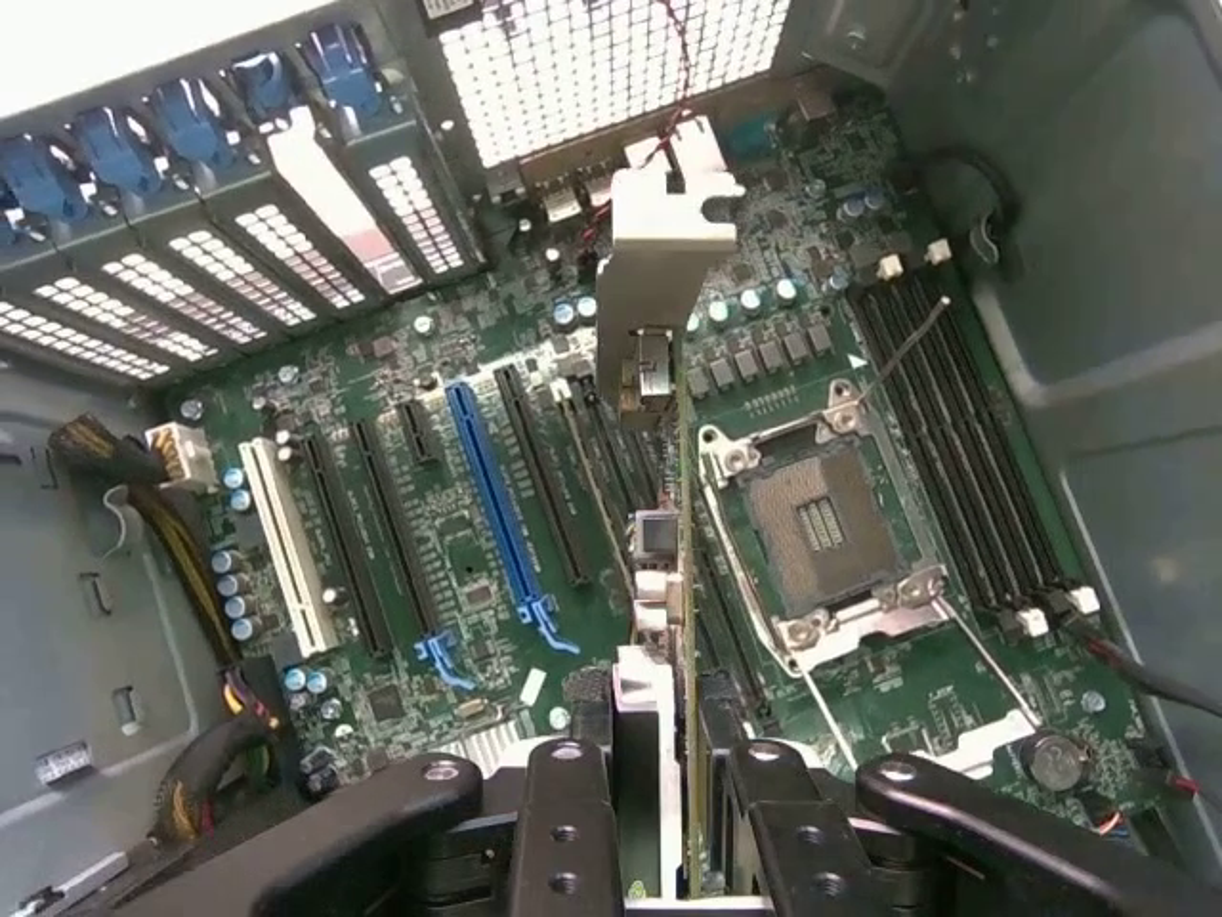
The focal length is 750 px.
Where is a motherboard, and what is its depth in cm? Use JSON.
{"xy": [443, 469], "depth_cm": 29.9}
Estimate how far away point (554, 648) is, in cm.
29.1
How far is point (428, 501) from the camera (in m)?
0.298
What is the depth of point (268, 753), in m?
0.256
